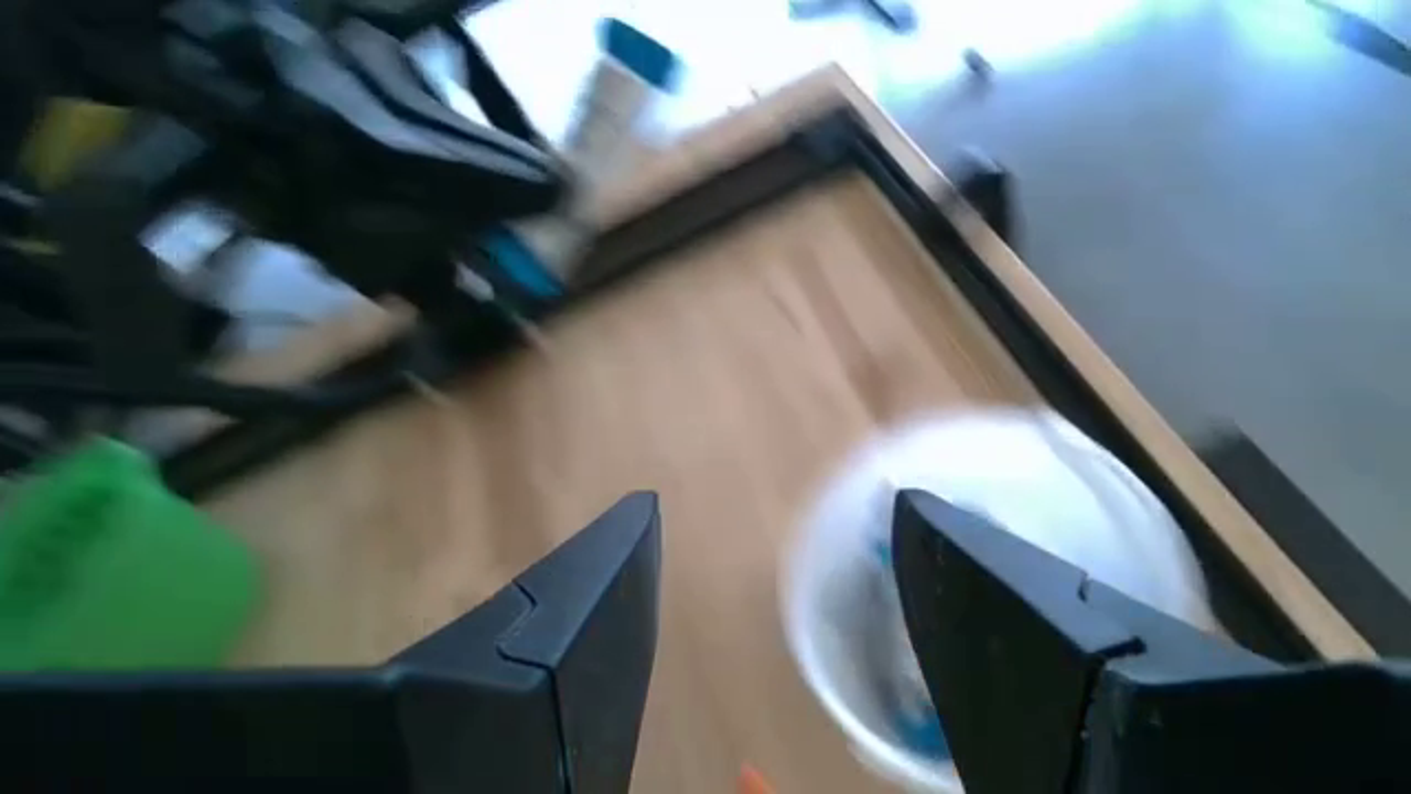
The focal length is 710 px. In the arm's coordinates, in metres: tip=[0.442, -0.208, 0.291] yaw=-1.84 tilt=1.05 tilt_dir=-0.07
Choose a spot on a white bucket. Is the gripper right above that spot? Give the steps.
White bucket: at (1006, 462)
Going straight down, the gripper lands at: (927, 753)
Error right in the picture ≈ 0.054 m
Error up in the picture ≈ 0.121 m
Picture right, in the arm's axes = (cos(yaw), sin(yaw)) = (cos(-1.84), sin(-1.84)) = (-0.266, -0.964)
Picture up, in the arm's axes = (-sin(yaw), cos(yaw)) = (0.964, -0.266)
Move = error right × picture right + error up × picture up = 0.054 × (-0.266, -0.964) + 0.121 × (0.964, -0.266) = (0.102, -0.084) m
New position = tip + move = (0.442, -0.208) + (0.102, -0.084) = (0.544, -0.292) m
Distance to move = √(0.102² + (-0.084)²) = 0.132 m
Lined up (within 0.02 m)? 0.132 ≥ 0.02, so no
